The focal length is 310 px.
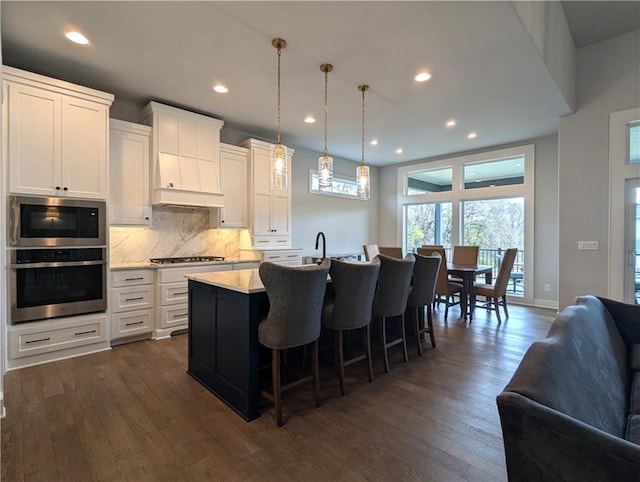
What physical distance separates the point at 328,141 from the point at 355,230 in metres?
2.39

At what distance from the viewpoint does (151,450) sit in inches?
71.5

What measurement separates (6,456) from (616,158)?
6.23 metres

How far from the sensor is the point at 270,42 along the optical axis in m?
2.75

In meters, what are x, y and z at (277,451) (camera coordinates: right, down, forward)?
(-0.25, 1.22, 1.82)

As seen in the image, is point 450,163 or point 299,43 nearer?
point 299,43

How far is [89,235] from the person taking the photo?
3277mm

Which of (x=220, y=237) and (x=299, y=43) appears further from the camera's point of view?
(x=220, y=237)

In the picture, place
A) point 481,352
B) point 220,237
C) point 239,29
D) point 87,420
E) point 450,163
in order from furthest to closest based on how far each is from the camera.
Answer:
point 450,163, point 220,237, point 481,352, point 239,29, point 87,420

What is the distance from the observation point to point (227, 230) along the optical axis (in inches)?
200

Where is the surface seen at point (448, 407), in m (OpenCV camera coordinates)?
(0.94, 1.22, 2.29)

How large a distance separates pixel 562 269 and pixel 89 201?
19.4 ft

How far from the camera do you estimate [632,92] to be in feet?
12.4

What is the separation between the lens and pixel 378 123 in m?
4.79

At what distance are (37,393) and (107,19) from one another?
2991mm

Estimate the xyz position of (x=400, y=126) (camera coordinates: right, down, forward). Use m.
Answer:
(1.26, -1.80, 4.91)

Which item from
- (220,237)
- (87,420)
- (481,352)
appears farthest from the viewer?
(220,237)

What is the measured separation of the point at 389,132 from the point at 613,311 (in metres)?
3.88

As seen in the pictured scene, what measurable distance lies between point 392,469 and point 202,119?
4.35 meters

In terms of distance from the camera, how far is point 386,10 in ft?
7.72

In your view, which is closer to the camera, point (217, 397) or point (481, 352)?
point (217, 397)

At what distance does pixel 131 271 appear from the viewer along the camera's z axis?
362 cm

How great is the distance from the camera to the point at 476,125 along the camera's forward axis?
489 centimetres
